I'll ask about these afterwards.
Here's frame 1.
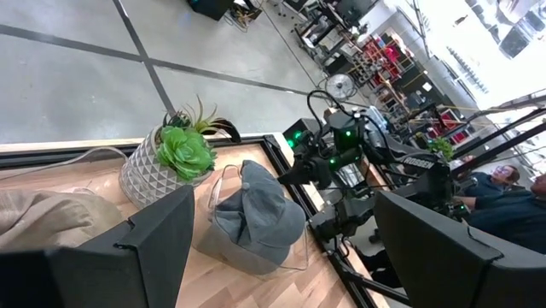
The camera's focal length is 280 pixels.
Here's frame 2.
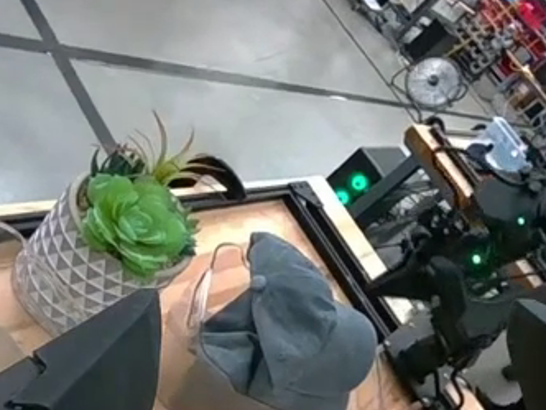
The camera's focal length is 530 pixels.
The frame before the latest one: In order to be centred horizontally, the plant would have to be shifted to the right.
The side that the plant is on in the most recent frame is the left.
